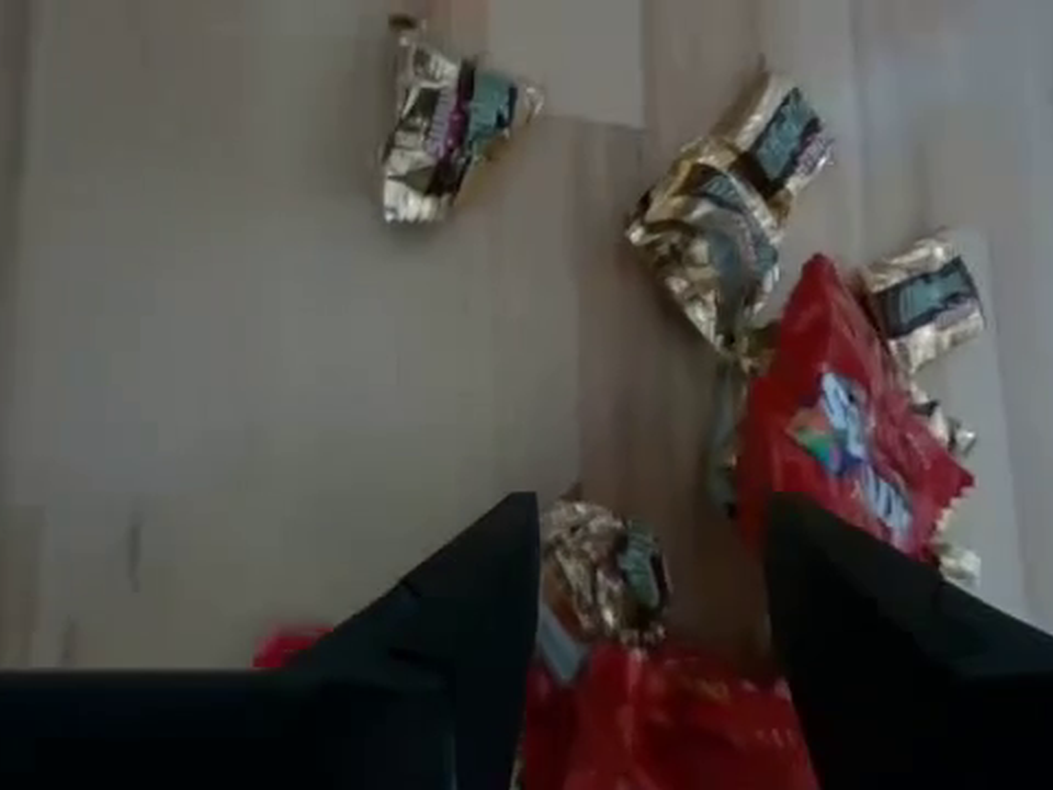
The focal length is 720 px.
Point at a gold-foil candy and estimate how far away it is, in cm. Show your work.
Location: (466, 106)
Edge pixels: (396, 118), (523, 126)
Apparent span = sqrt((523 - 396)^2 + (126 - 118)^2) = 127 px
Physical span: about 2.8 cm
Depth = focal length * physical span / apparent span = 720 * 2.8 / 127 = 15.9 cm
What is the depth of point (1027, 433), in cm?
22.0
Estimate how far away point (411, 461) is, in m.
0.156
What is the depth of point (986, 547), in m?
0.209
